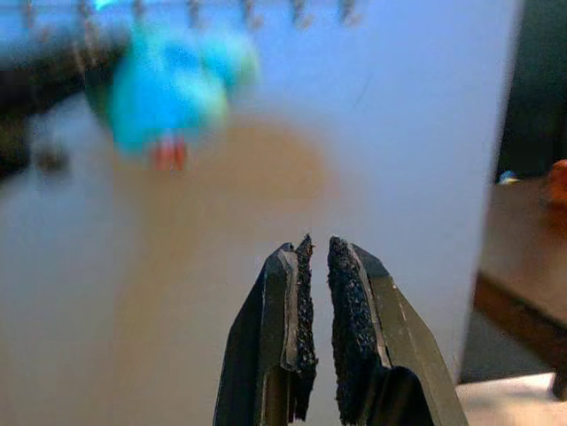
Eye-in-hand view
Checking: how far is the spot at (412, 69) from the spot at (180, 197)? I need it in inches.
10.6 inches
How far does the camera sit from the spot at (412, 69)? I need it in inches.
14.5 inches
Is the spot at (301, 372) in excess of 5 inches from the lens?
nope
